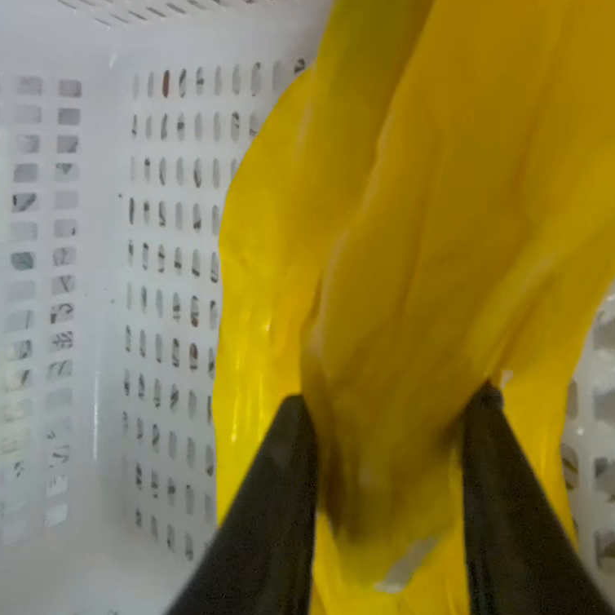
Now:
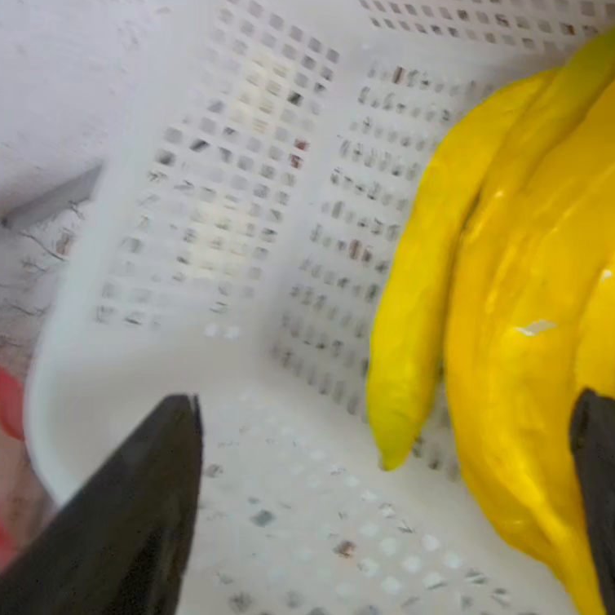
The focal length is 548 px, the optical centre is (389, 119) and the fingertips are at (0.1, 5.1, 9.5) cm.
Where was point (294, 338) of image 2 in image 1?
[139, 490]
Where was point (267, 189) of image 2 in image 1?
[31, 314]
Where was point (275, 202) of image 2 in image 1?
[52, 324]
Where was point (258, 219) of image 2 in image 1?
[32, 360]
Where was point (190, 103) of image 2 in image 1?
out of view
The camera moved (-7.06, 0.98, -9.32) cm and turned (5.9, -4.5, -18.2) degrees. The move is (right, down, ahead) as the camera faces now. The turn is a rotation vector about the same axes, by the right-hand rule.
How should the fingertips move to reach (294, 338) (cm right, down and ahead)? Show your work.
Same point in image 1: (139, 490)
Lens distortion: small
Corrected for the turn = (139, 490) rotated by (-5.9, 4.5, 18.2) degrees = (60, 464)
Disparity in x = 60 - 294 = -234 px
Pixels from centre = 60 - 389 = -329 px
Depth = (focal length × move right - pixels from centre × move ahead) / disparity = (548 × (-7.06) - (-329) × (-9.32)) / (-234) = (-3868.88 - 3066.28) / (-234) = -6935.16 / (-234) = 29.6 cm
Right of the camera ≈ -5.2 cm
Down from the camera ≈ 11.1 cm
Offset = (right, down, depth) - fingertips = (-5.2, 11.1, 29.6) - (0.1, 5.1, 9.5) = (-5.3, 6.0, 20.1) cm
Between the fingers? no
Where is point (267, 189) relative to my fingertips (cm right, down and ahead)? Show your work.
Same point in image 1: (31, 314)
Lens distortion: small
Corrected for the turn = (31, 314) rotated by (-5.9, 4.5, 18.2) degrees = (29, 252)
Disparity in x = 29 - 267 = -238 px
Pixels from centre = 29 - 389 = -360 px
Depth = (focal length × move right - pixels from centre × move ahead) / disparity = (548 × (-7.06) - (-360) × (-9.32)) / (-238) = (-3868.88 - 3355.2) / (-238) = -7224.08 / (-238) = 30.4 cm
Right of the camera ≈ -6.8 cm
Down from the camera ≈ 3.7 cm
Offset = (right, down, depth) - fingertips = (-6.8, 3.7, 30.4) - (0.1, 5.1, 9.5) = (-6.9, -1.4, 20.9) cm
Between the fingers? no
